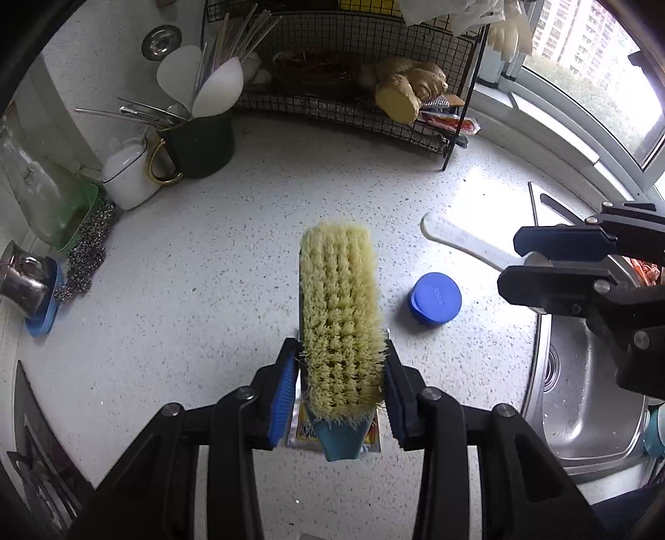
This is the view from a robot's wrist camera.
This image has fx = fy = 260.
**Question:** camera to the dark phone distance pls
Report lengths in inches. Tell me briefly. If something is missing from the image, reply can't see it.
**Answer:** can't see it

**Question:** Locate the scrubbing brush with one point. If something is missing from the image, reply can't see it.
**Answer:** x=338, y=315

